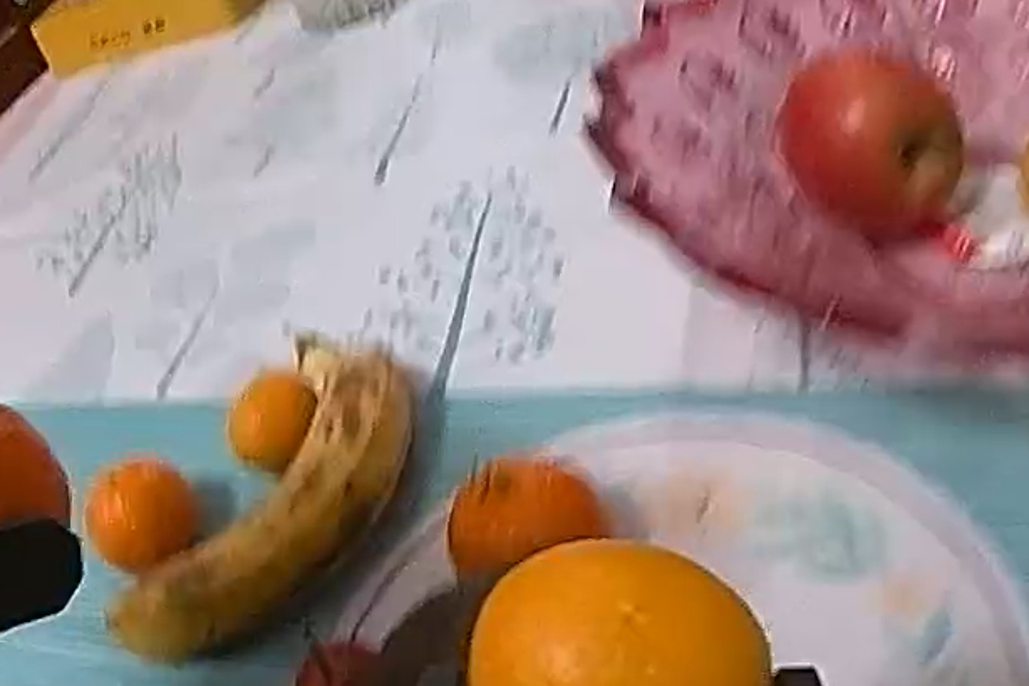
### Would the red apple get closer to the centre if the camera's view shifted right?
yes

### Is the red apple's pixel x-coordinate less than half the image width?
no

